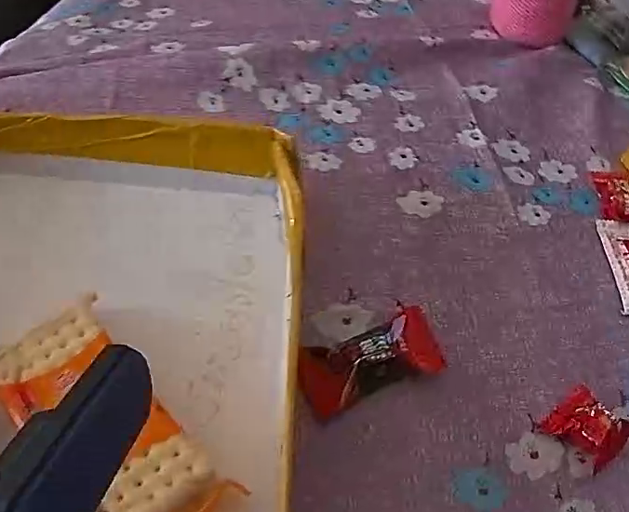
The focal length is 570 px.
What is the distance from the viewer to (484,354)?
266 mm

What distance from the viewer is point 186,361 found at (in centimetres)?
25.5

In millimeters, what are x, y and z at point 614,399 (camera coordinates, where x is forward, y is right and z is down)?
(246, 142, 74)

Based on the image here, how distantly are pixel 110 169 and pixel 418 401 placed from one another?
0.216m

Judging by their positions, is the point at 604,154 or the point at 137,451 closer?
the point at 137,451

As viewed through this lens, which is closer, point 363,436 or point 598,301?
point 363,436

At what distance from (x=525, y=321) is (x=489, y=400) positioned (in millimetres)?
52

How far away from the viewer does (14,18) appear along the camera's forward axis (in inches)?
44.96

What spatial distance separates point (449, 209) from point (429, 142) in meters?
0.063

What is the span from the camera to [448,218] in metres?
0.327

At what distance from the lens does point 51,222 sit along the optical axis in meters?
0.306

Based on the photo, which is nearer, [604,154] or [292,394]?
[292,394]

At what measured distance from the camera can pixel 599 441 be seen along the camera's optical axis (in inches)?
8.64

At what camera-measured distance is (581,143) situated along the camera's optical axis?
375 millimetres

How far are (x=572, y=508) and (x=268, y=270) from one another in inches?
7.26

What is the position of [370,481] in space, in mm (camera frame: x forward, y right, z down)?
(223, 21, 93)

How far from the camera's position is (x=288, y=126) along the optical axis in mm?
382
